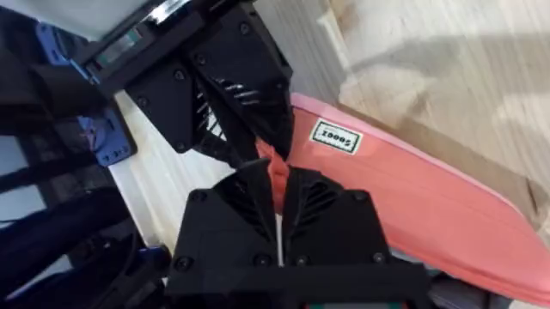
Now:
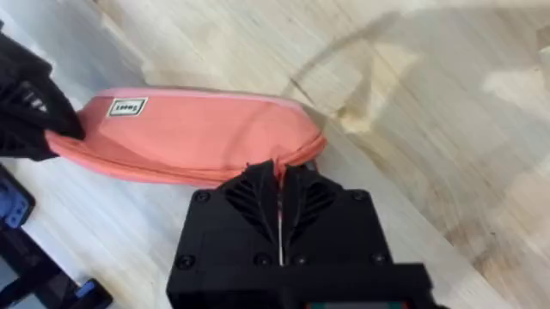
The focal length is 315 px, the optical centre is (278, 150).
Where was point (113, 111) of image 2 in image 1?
[318, 135]
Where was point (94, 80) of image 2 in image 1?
hidden
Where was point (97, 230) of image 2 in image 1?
hidden
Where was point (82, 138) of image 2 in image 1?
[285, 158]
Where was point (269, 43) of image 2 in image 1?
[524, 133]
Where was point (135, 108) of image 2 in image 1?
[348, 143]
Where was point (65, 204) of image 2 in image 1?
[170, 169]
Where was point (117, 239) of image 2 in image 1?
hidden
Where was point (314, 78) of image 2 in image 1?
out of view
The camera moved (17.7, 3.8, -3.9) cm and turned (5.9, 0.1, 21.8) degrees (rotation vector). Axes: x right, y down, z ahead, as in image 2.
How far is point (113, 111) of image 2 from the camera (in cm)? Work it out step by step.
In image 1: (318, 135)
Lens distortion: small
Without the rotation = (318, 135) rotated by (-5.9, -0.1, -21.8) degrees = (315, 153)
Parallax in x = 315 - 113 = 202 px
Pixels from centre = 315 - 278 = 37 px
Depth = (focal length × move right - pixels from centre × move ahead) / parallax = (315 × 17.7 - 37 × (-3.9)) / 202 = (5575.5 - (-144.3)) / 202 = 5719.8 / 202 = 28.3 cm
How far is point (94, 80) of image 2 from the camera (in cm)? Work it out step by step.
In image 1: hidden, so can't triangulate
Estimated depth ≈ 34.5 cm
